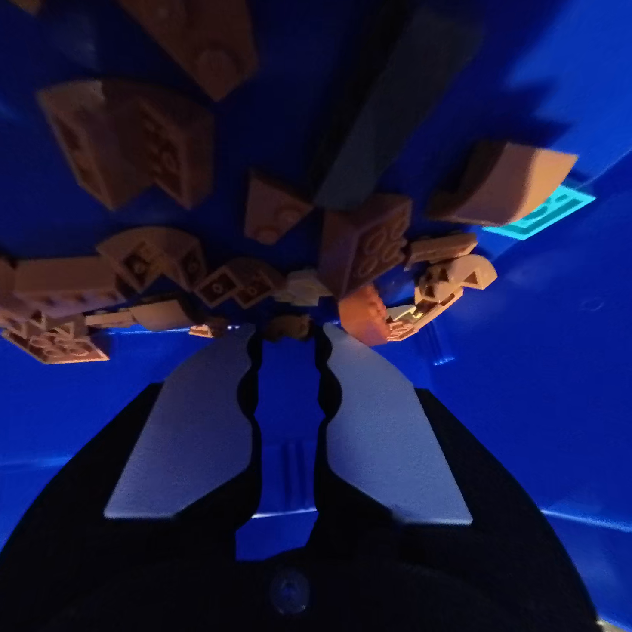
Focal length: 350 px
From the bin at (547, 383), how far is point (43, 463)?
Answer:
16.8 centimeters
Need the closer of point (43, 463) and point (317, 209) to the camera.
Answer:
point (317, 209)
How much distance separates the camera from point (301, 282)?
Answer:
10.1 centimeters
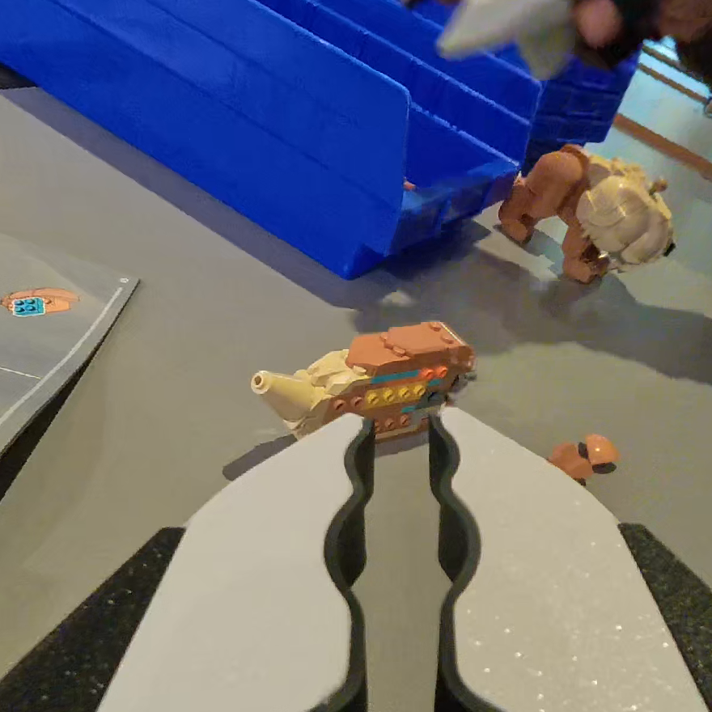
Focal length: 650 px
From point (331, 500), how far is point (376, 245)?
Answer:
26.1 centimeters
Need the closer of the tabletop at (135, 161) and the half-built model at (370, 383) to the camera.
Answer:
the half-built model
How much distance separates the camera from point (376, 245)?
Answer:
34.9 centimeters
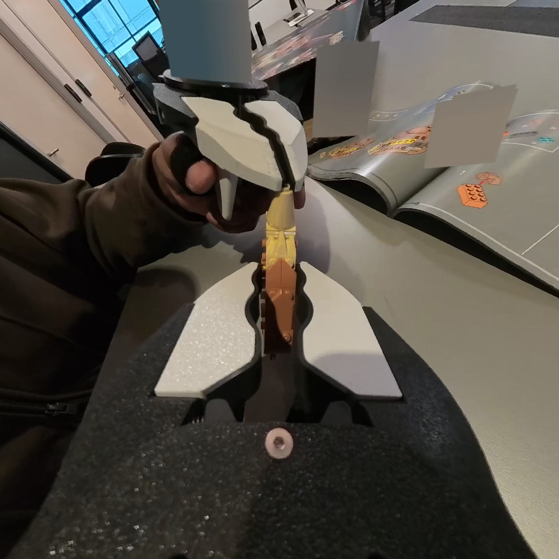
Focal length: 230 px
From the grey table at (408, 291), how far is point (398, 7)?
Answer:
273.9 centimeters
Need the closer of the grey table at (408, 291) and the small lego assembly at (279, 290) to the camera.
Answer:
the small lego assembly
How much distance separates the camera from point (376, 156)?
Answer:
21.2 centimeters
